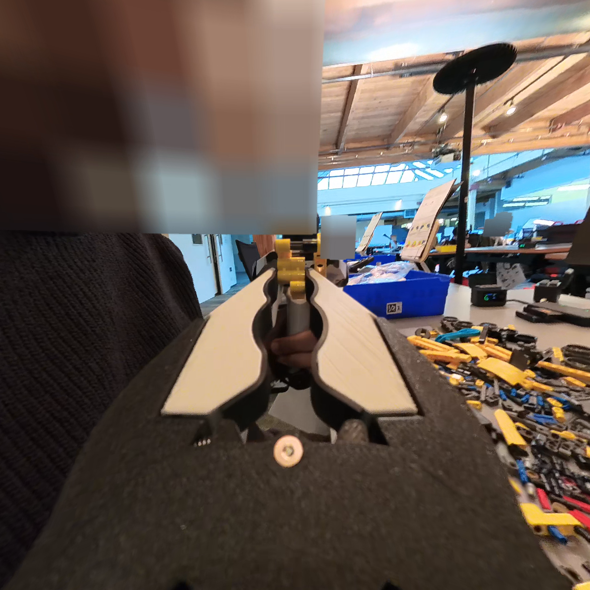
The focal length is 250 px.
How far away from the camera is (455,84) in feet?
5.070

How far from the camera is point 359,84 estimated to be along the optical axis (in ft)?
11.751

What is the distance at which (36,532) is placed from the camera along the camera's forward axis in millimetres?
127

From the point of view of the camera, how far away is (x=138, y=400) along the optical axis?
0.217 ft

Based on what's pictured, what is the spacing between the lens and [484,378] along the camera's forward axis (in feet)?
1.115

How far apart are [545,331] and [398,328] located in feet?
0.907

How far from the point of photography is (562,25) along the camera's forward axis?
6.695 ft

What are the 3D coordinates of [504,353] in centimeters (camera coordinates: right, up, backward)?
(33.1, -9.3, -39.2)

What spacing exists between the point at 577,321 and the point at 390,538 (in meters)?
0.747

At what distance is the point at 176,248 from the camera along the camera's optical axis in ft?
1.173

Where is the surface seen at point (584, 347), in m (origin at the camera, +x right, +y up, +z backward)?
(0.458, -0.083, -0.391)

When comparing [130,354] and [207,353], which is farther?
[130,354]

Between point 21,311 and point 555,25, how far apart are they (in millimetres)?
3725

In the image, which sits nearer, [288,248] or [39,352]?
[288,248]

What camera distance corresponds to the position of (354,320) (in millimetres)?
95

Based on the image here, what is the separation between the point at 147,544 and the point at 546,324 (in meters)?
0.751

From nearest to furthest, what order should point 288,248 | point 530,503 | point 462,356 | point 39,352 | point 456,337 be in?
point 288,248, point 39,352, point 530,503, point 462,356, point 456,337

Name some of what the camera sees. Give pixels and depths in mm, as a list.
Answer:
- black stand [466, 159]: 1568 mm
- blue bin [395, 293]: 628 mm
